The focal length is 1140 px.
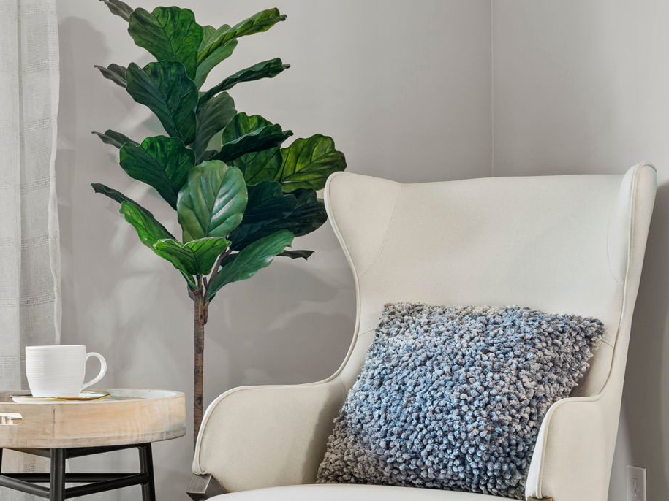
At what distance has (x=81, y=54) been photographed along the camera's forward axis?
2590 mm

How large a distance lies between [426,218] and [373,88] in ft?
1.69

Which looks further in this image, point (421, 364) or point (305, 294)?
point (305, 294)

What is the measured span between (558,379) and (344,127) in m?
1.05

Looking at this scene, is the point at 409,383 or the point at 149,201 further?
the point at 149,201

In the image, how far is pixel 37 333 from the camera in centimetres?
242

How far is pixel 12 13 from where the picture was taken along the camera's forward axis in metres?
2.44

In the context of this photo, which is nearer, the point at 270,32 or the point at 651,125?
the point at 651,125

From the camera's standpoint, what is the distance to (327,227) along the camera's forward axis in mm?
2767

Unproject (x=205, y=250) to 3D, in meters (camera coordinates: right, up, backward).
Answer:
(-0.24, 0.00, -2.18)

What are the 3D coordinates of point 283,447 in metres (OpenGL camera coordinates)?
(-0.09, -0.36, -2.08)

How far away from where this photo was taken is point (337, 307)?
109 inches

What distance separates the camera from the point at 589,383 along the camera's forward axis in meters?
2.04

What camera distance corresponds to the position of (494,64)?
293 cm

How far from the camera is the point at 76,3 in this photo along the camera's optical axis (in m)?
2.59

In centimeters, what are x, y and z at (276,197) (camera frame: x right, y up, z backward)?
(-12, 11, -234)

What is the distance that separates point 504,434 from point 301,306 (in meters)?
0.91

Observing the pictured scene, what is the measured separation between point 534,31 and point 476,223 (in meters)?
0.61

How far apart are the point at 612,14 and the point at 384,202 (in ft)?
2.03

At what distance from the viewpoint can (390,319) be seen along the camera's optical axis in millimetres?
2264

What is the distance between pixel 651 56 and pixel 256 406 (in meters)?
1.04
